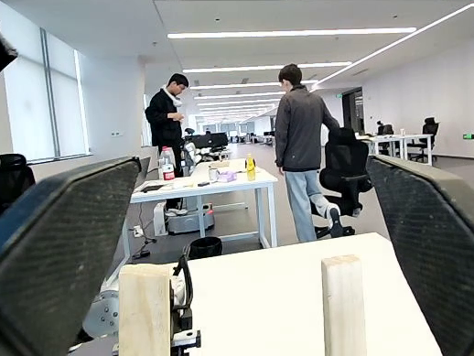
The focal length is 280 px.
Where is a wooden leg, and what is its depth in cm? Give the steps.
Position in the image: (344, 329)
Edges: (323, 306), (363, 305)
Size in pixels = √((363 − 323)² + (306 − 305)²) = 40 px
Real size ≈ 3.9 cm
Distance from the camera = focal length × real size / size in pixels = 280 × 3.9 / 40 = 27.3 cm
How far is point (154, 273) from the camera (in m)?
0.255
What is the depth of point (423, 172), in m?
0.068
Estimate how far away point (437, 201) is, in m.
0.061
